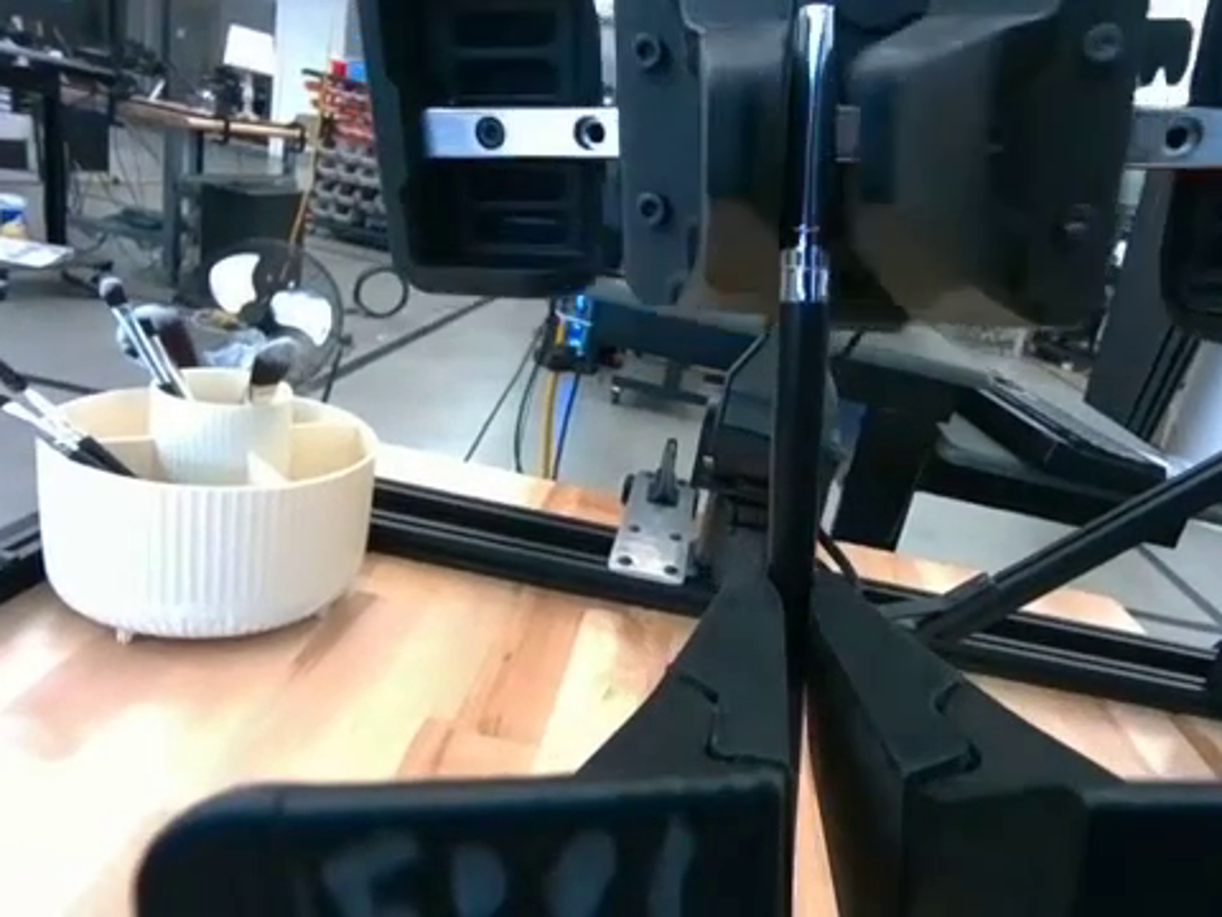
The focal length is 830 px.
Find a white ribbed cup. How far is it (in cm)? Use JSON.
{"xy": [202, 531], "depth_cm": 37.1}
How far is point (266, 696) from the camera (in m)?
0.378
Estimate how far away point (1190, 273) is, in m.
0.140
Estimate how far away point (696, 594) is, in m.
0.528
